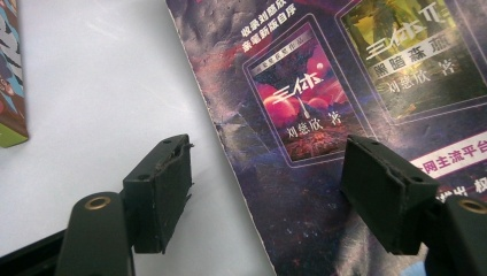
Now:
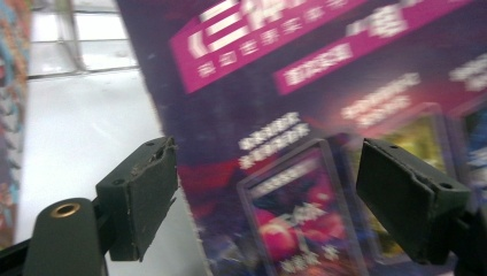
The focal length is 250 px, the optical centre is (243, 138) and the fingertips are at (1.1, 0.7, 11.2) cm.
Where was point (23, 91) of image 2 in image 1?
out of view
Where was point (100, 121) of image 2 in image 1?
[94, 20]
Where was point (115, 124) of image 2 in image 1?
[112, 21]
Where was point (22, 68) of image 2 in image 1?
out of view
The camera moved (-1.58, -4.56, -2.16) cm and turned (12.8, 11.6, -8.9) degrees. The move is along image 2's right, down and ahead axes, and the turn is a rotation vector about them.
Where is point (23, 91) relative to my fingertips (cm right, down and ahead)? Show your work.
In image 1: out of view, so can't triangulate
Depth by eye ~ 16.2 cm
Right of the camera ~ -14.4 cm
Down from the camera ~ -3.1 cm
Offset = (right, down, depth) - fingertips = (-14.4, -3.1, 16.2) - (1.1, 0.7, 11.2) = (-15.5, -3.8, 5.0) cm
Would closing now pinch that exact spot? no
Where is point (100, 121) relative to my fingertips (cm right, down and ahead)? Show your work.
In image 1: (94, 20)
Lens distortion: small
With the camera's turn undone = (94, 20) rotated by (-12.8, -11.6, 8.9) degrees = (52, 45)
Parallax in y = 45 - 121 = -76 px
Pixels from centre = 45 - 138 = -93 px
Depth = (focal length * move down - pixels from centre * move ahead) / parallax = (250 * (-4.56) - (-93) * (-2.16)) / (-76) = (-1140 - 200.88) / (-76) = -1340.88 / (-76) = 17.6 cm
Right of the camera = (x - centre x) * depth / focal length = (100 - 243) * 17.6 / 250 = -10.1 cm
Down from the camera = (y - centre y) * depth / focal length = (121 - 138) * 17.6 / 250 = -1.2 cm
Offset = (right, down, depth) - fingertips = (-10.1, -1.2, 17.6) - (1.1, 0.7, 11.2) = (-11.2, -1.9, 6.4) cm
Would closing now pinch that exact spot? no
